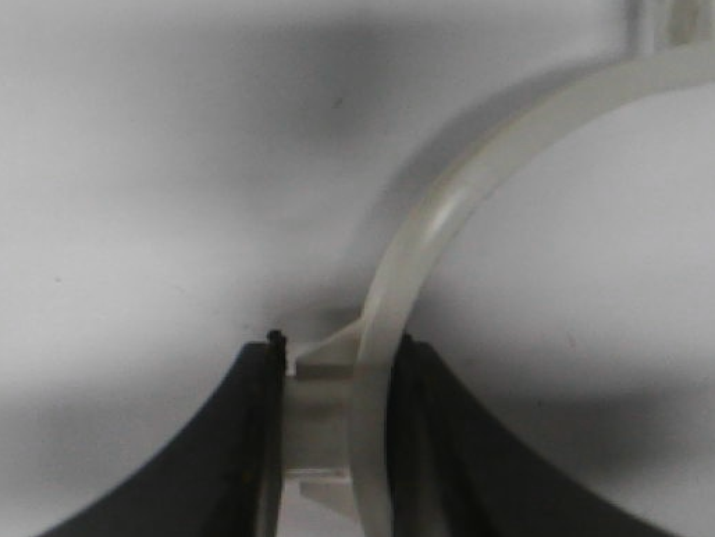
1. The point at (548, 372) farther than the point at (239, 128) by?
2.1cm.
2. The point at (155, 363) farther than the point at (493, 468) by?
5.4cm.
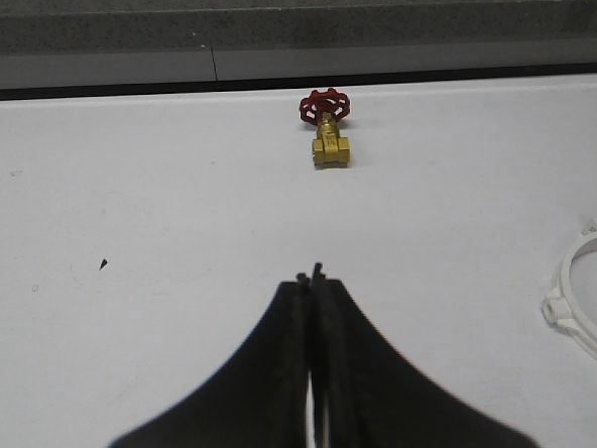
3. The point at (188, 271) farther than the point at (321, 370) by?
30.0cm.
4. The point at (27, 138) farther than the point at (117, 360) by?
14.9cm.
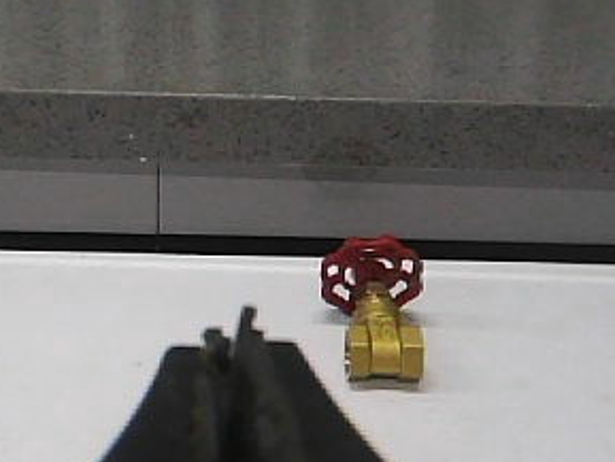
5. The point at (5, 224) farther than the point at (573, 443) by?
13.3cm.
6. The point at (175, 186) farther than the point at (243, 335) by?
45.7cm.
